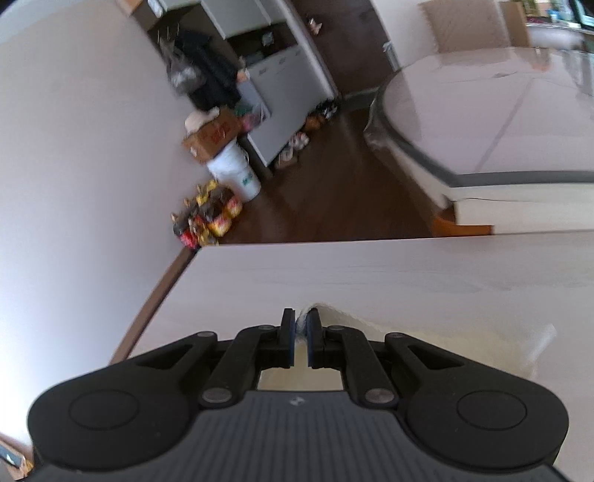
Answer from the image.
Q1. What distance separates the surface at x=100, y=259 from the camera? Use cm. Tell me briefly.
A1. Along the camera's viewing axis, the surface at x=100, y=259 is 140.9 centimetres out.

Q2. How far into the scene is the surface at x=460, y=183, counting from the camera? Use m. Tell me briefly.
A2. The camera sees the surface at x=460, y=183 at a depth of 0.238 metres.

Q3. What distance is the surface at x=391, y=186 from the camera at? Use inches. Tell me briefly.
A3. The camera is separated from the surface at x=391, y=186 by 59.1 inches.

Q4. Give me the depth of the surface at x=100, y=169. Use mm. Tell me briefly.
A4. Relative to the camera, the surface at x=100, y=169 sits at a depth of 1374 millimetres.

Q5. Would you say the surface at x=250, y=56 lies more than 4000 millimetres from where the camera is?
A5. Nope

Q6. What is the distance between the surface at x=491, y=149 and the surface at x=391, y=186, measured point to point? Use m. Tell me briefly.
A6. The distance of the surface at x=491, y=149 from the surface at x=391, y=186 is about 1.329 metres.

